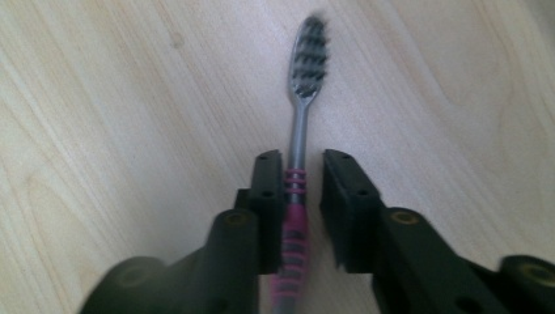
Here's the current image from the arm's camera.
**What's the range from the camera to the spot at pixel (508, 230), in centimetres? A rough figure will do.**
11cm

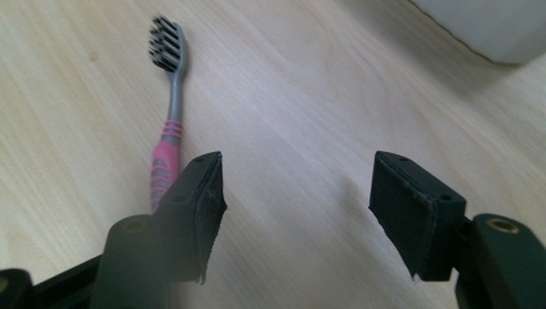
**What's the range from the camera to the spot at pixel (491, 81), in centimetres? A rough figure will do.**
14cm

